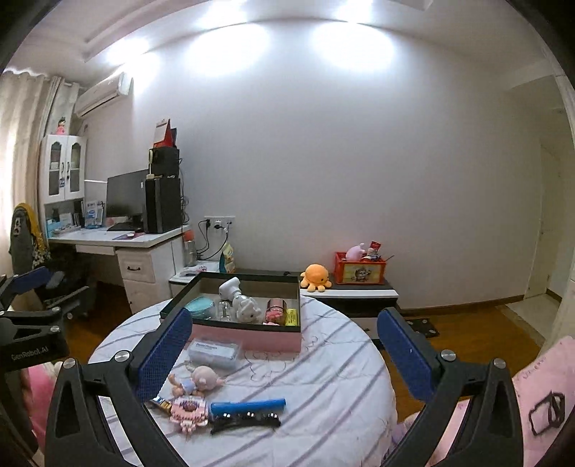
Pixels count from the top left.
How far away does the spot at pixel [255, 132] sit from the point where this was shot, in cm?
140.8cm.
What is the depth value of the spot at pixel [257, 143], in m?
1.427m.
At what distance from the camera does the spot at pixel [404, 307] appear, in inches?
64.2in.
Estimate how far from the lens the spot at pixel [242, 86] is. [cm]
132.3cm.
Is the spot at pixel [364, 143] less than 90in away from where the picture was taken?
Yes.
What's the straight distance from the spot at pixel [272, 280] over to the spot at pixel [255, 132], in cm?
122.1cm.
